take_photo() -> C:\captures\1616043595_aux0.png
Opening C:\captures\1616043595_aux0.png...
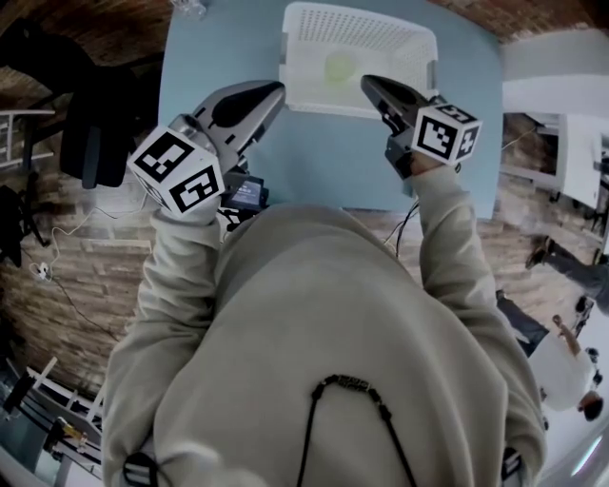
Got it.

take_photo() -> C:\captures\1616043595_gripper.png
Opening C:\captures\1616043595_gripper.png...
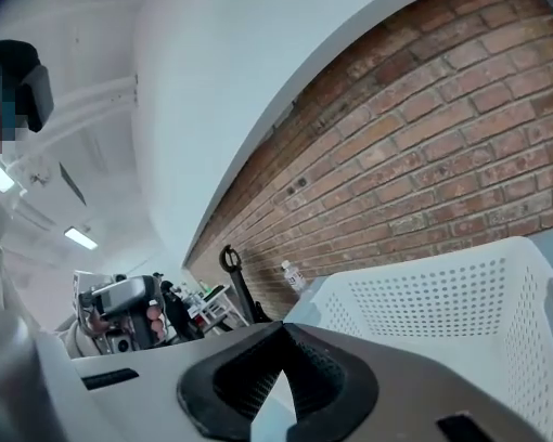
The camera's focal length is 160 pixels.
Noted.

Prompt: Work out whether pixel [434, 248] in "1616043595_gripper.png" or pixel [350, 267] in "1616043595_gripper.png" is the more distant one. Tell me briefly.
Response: Pixel [350, 267] in "1616043595_gripper.png".

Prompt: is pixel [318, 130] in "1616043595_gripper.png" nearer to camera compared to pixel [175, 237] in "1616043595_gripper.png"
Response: Yes.

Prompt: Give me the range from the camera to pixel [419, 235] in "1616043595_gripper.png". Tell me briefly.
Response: Looks like 0.427 m.

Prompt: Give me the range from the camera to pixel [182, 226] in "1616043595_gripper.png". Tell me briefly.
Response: Somewhere near 1.664 m.

